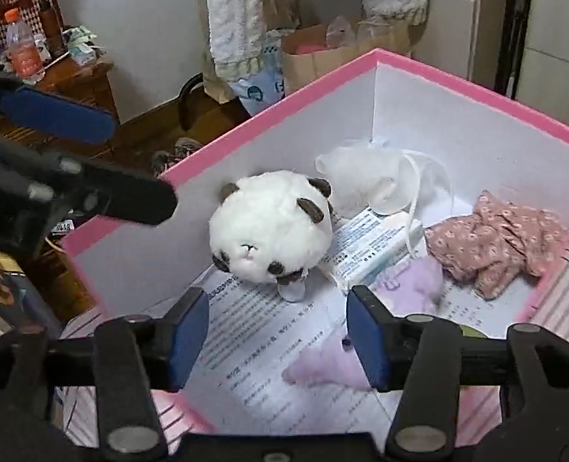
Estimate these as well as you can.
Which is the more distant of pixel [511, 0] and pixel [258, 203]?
Pixel [511, 0].
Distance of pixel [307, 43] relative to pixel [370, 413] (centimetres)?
107.7 centimeters.
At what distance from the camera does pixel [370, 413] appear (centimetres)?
28.3 centimeters.
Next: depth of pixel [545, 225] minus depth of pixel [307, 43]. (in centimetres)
-86.4 centimeters.
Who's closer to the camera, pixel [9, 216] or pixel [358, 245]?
Pixel [9, 216].
